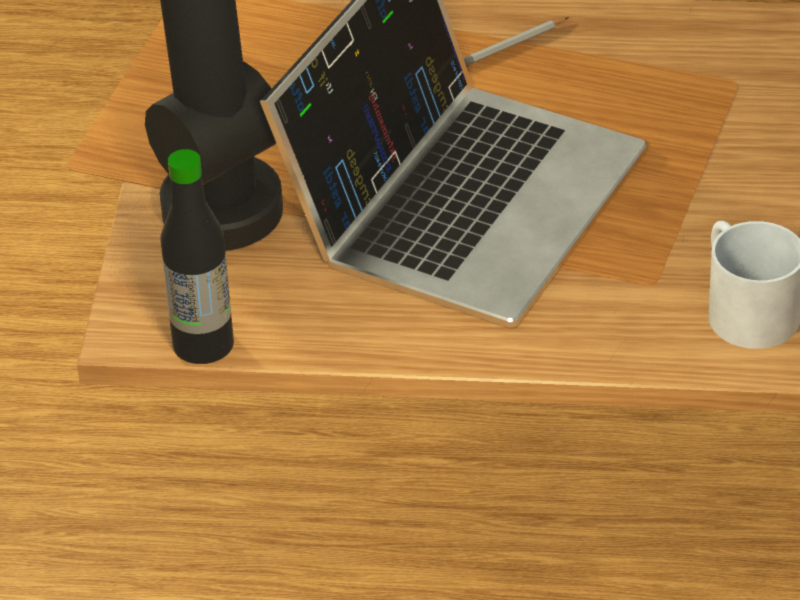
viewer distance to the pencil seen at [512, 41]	10.5 ft
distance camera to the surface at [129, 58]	14.8 ft
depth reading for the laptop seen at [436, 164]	9.9 ft
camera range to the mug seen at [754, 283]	9.1 ft
